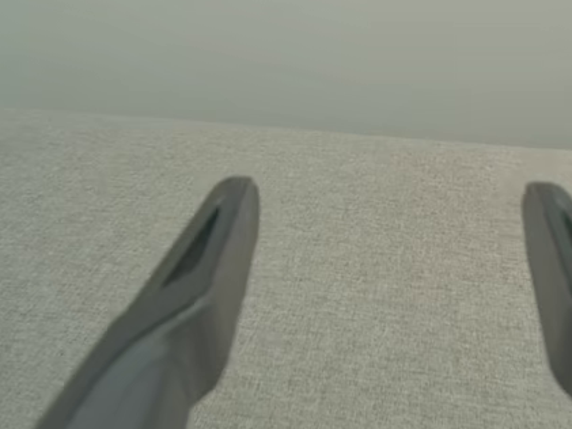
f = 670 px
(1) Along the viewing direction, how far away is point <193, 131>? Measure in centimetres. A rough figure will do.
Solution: 50 cm
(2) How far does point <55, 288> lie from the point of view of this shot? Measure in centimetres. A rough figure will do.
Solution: 34 cm
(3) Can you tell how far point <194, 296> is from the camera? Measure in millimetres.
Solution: 87 mm
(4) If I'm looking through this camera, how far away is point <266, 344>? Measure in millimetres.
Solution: 302 mm
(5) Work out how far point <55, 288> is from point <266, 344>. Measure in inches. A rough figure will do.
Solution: 4 in
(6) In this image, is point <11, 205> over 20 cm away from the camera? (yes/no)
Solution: yes
